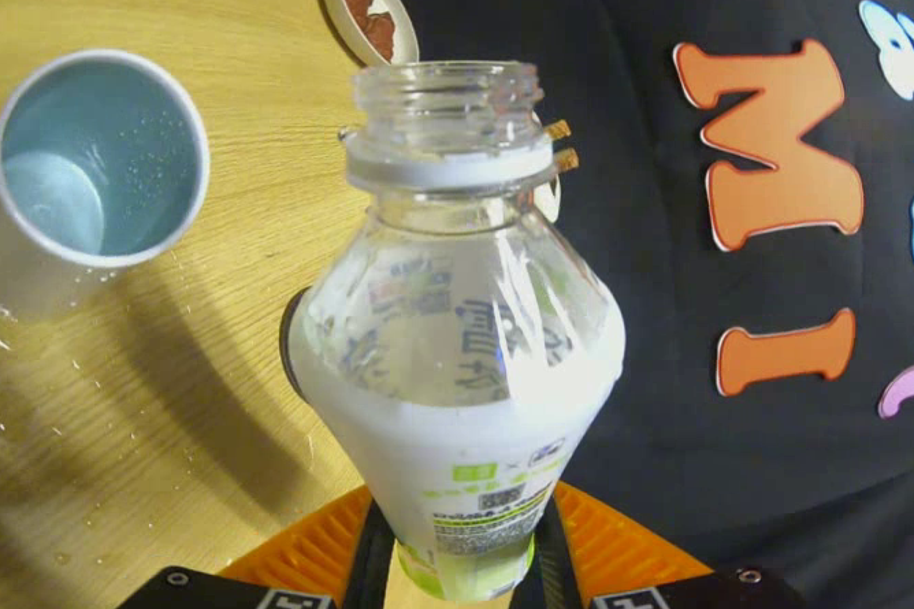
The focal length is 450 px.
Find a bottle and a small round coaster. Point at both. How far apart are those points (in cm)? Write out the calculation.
Bottle: at (456, 338), depth ≈ 6.7 cm
Small round coaster: at (370, 8), depth ≈ 44.4 cm
Gap in the image plane ≈ 45.0 cm
Depth gap = 44.4 − 6.7 = 37.7 cm
Total distance = √(gap in the image plane² + depth gap²) = √(45.0² + 37.7²) = 58.7 cm
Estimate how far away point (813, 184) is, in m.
0.524
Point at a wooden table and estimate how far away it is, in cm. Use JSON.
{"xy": [155, 407], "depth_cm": 18.6}
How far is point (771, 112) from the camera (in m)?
0.509
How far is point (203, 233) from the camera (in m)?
0.245
